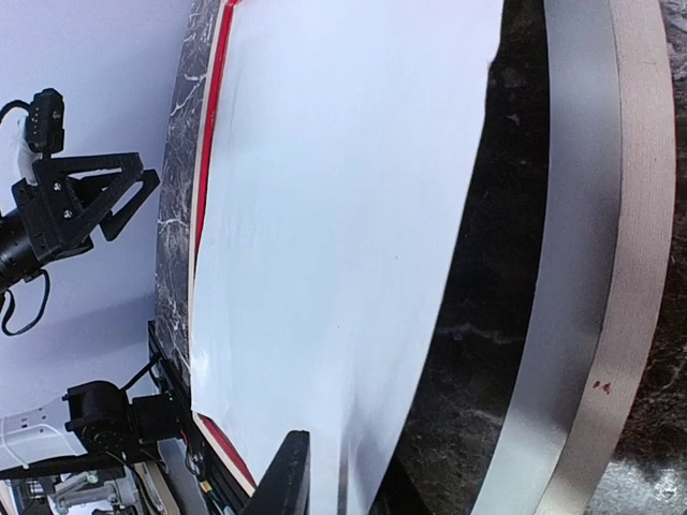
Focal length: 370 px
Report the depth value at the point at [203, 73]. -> approx. 37.1 centimetres
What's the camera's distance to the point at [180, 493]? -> approx. 52.6 centimetres
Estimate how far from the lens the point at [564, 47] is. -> approx. 9.4 centimetres
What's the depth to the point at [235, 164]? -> approx. 27.1 centimetres
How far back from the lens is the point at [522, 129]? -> approx. 11.3 centimetres
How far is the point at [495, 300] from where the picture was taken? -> approx. 12.4 centimetres
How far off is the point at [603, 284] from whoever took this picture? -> approx. 8.8 centimetres
